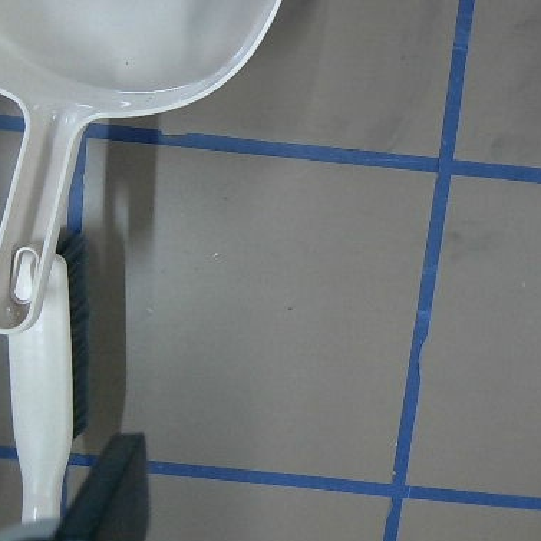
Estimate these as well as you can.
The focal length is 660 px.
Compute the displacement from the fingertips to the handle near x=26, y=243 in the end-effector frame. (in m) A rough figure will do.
Left by 0.17 metres / up by 0.02 metres / forward by 0.22 metres.

